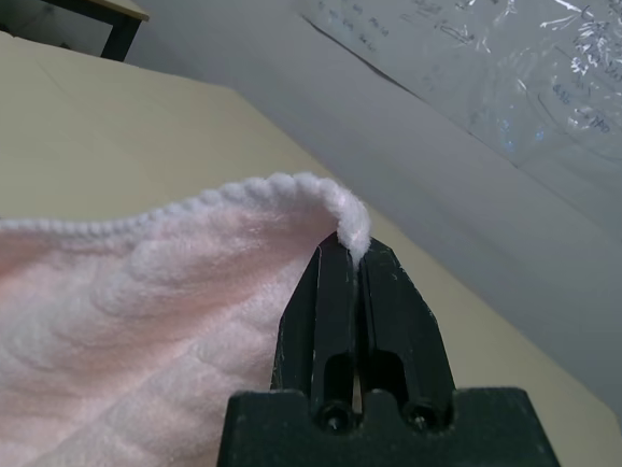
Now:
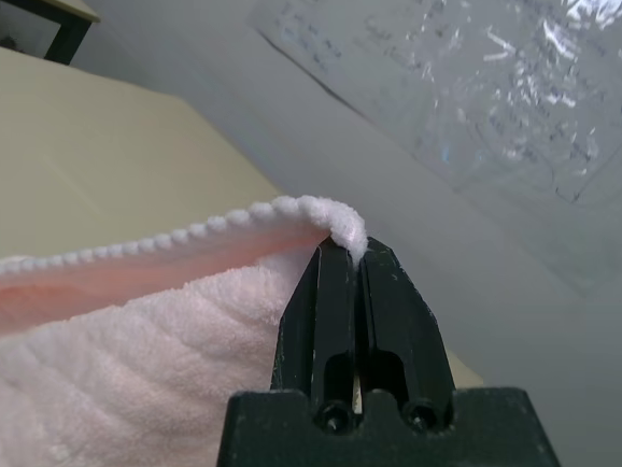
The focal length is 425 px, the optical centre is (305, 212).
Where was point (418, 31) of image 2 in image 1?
[470, 0]
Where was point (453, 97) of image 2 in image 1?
[511, 67]
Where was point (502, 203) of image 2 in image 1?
[568, 178]
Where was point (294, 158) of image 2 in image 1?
[344, 142]
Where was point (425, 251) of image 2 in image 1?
[485, 231]
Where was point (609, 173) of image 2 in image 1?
out of view
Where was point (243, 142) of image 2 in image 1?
[292, 129]
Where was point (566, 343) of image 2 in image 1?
out of view
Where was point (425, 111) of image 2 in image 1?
[481, 84]
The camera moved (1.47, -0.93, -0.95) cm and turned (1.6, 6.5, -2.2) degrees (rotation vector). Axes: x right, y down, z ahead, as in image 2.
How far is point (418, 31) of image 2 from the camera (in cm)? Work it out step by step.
Match in image 1: (470, 0)
Lens distortion: small
Without the rotation = (470, 0) rotated by (-1.6, -6.5, 2.2) degrees = (422, 27)
Disparity in x = 422 - 418 = 4 px, too small to triangulate
Depth by eye ~ 127.9 cm
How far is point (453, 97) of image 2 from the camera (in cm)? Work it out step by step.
Match in image 1: (511, 67)
Lens distortion: small
Without the rotation = (511, 67) rotated by (-1.6, -6.5, 2.2) degrees = (458, 93)
Disparity in x = 458 - 453 = 5 px, too small to triangulate
Depth by eye ~ 125.8 cm
